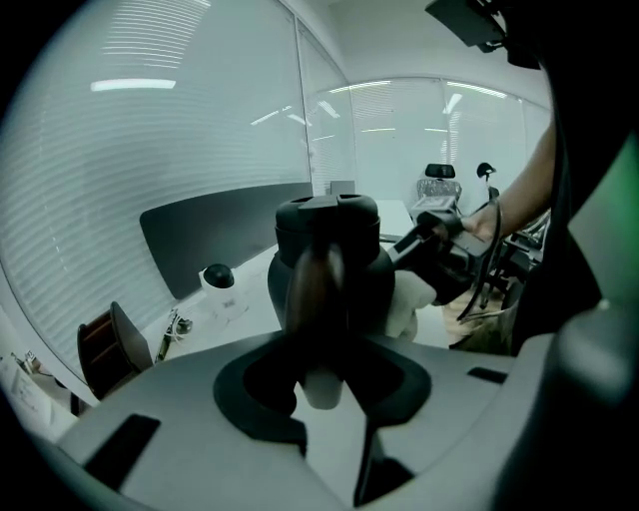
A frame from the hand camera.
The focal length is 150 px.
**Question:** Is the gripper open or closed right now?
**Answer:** The gripper looks open, with a gap between its dark fingers.

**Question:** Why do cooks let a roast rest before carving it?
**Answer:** Resting helps the meat hold on to its juices, so less runs out when it is cut.

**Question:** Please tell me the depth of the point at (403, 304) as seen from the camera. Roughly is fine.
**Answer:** 0.14 m.

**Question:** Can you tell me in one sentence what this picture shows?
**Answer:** It is a fisheye view over a gripper in a bright office with glass walls and blinds, with a dark object just ahead, a white table behind it and a person's arm reaching in from the right.

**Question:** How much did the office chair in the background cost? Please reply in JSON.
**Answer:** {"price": null, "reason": "The photo doesn't show what the chair cost."}

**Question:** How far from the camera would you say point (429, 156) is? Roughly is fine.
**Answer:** 1.48 m.

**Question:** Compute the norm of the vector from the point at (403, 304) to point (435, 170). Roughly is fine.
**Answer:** 2.31 m.

